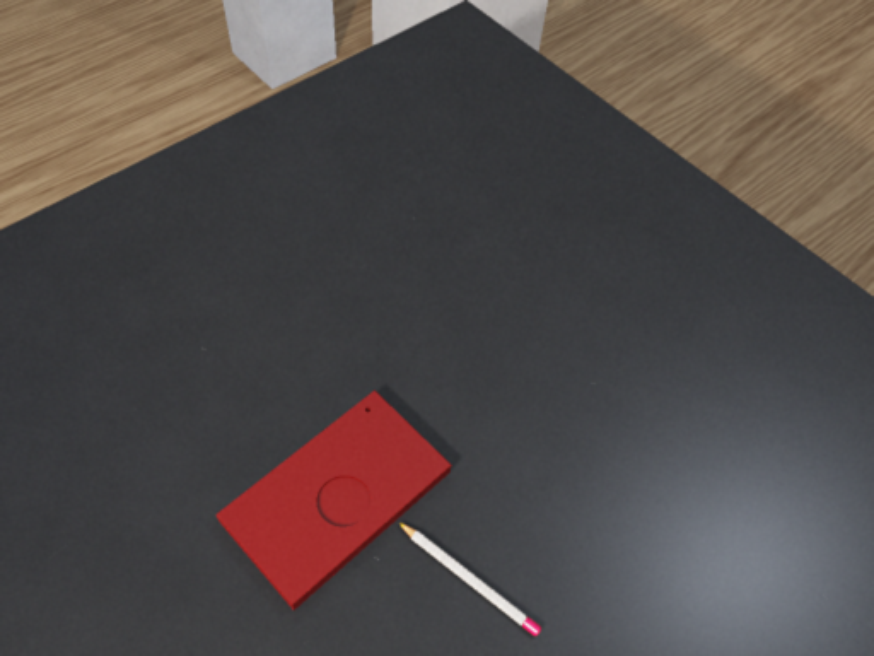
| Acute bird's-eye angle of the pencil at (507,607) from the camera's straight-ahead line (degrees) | 56 |
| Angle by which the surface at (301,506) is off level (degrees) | 0 |
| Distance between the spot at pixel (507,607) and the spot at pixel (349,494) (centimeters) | 14 |
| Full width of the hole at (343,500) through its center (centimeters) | 4 |
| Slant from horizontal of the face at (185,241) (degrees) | 0 |
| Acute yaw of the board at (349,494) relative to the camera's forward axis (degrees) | 42 |
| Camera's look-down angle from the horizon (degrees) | 56 |
